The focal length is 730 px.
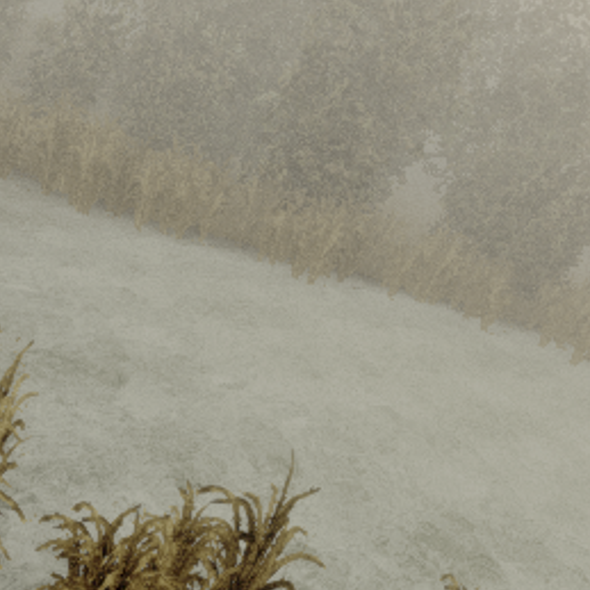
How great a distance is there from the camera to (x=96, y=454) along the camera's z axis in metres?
7.52

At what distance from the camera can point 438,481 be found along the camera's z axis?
10.4m

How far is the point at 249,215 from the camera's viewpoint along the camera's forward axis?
21.1 metres

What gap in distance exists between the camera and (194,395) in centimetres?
1004

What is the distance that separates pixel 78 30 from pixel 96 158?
7.61 m

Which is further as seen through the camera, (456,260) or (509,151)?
(509,151)

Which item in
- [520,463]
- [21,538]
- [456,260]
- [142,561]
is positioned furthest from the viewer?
[456,260]

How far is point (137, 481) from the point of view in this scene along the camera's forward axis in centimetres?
733

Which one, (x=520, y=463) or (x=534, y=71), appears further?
(x=534, y=71)

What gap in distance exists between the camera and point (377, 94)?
2076 cm

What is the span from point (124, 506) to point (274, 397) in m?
4.51

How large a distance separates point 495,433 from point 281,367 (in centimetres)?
396

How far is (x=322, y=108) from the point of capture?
20173mm

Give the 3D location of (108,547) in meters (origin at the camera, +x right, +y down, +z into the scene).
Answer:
(-1.16, 1.56, 4.24)

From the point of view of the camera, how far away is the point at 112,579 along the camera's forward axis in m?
4.01

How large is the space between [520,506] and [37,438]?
22.6 ft

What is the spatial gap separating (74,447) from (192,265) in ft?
31.1

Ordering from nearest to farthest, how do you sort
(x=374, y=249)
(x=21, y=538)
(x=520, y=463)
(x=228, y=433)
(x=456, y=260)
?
(x=21, y=538)
(x=228, y=433)
(x=520, y=463)
(x=456, y=260)
(x=374, y=249)

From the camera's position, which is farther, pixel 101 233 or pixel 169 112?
pixel 169 112

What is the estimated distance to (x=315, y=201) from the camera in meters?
20.3

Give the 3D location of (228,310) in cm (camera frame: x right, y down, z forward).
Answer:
(-134, 35, 1444)

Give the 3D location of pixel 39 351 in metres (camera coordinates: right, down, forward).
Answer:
(-3.43, 0.74, 9.44)

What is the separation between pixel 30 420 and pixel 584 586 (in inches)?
270
